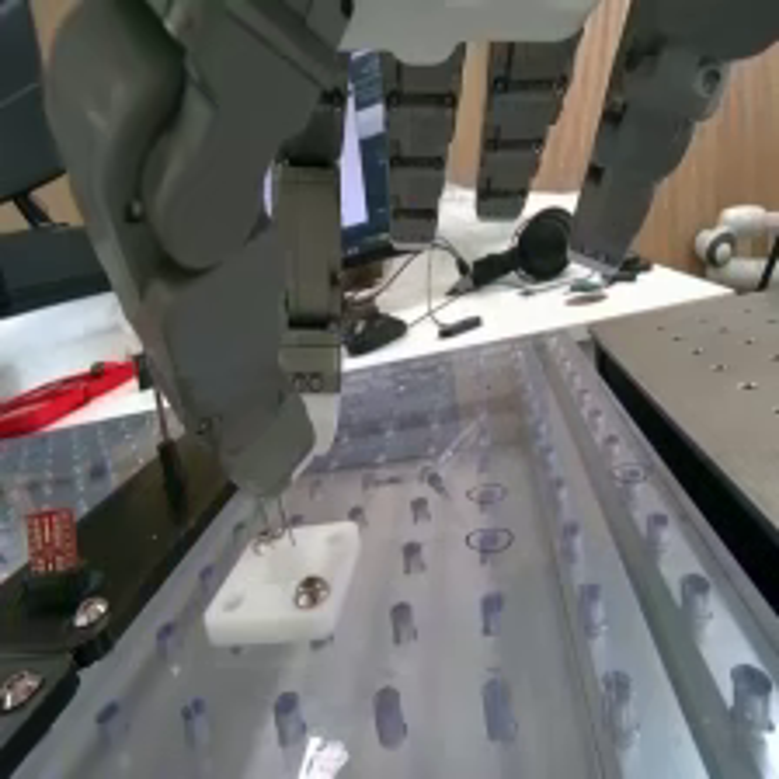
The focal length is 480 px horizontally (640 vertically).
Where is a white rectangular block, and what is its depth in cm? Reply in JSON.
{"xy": [245, 610], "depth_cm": 13.9}
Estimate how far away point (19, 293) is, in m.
1.111
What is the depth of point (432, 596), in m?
0.139
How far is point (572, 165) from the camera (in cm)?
226.1
